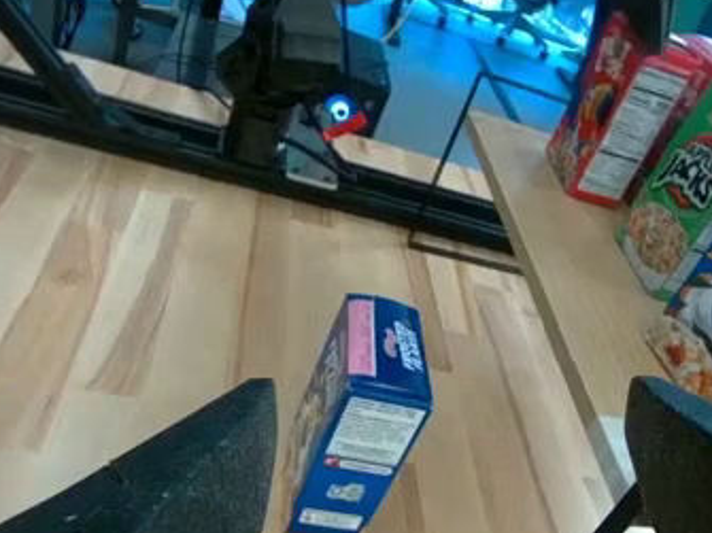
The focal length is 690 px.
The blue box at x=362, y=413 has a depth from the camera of 32.0 cm.
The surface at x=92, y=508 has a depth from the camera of 6.6 cm.
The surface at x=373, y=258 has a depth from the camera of 63.5 cm.
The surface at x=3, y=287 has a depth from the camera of 46.4 cm.
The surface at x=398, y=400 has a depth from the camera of 31.6 cm.
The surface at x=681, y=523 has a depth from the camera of 8.6 cm.
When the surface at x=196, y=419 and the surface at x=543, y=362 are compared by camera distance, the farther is the surface at x=543, y=362.
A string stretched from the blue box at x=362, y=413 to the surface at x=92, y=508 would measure 26.0 cm.
